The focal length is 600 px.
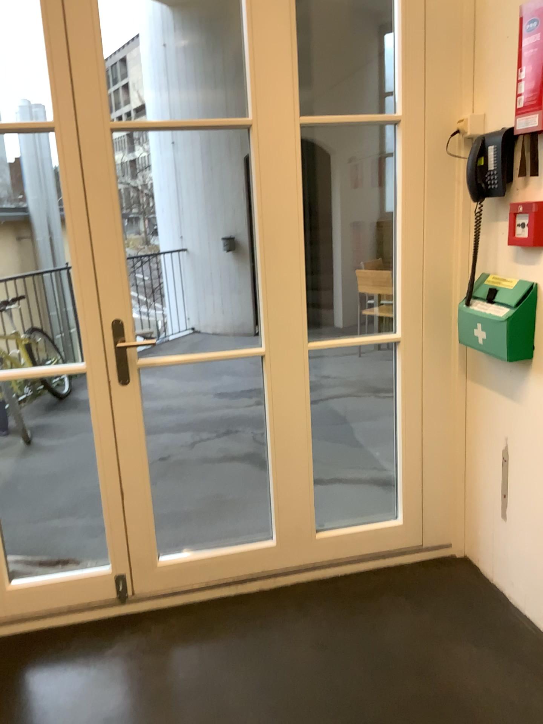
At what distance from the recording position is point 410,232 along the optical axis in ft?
7.21

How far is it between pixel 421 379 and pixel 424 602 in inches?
32.6

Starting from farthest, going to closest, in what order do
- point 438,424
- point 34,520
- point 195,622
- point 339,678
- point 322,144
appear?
point 322,144 > point 34,520 > point 438,424 > point 195,622 > point 339,678

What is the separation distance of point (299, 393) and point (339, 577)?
2.57ft

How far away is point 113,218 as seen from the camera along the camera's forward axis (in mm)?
1984

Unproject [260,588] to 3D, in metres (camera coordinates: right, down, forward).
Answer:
(-0.04, 0.91, 2.35)

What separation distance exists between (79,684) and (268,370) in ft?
3.90

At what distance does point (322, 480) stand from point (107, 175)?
78.6 inches

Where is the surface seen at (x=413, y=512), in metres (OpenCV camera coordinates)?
(0.58, 0.64, 2.47)

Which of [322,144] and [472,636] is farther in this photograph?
[322,144]

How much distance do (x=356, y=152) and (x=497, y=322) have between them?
68.0 inches

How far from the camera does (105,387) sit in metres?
2.07

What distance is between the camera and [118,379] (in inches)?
82.8

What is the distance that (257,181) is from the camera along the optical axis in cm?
208

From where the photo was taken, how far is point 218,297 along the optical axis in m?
4.59

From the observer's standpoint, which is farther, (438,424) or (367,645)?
(438,424)

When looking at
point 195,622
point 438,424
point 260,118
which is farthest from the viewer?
point 438,424

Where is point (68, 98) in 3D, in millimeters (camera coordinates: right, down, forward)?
(-618, -779, 1846)

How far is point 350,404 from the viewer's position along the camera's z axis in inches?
146

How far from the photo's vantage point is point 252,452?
12.1ft

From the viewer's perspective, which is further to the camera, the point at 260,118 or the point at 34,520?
the point at 34,520

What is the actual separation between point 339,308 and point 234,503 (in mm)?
1447

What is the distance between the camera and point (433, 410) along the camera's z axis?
2375 mm
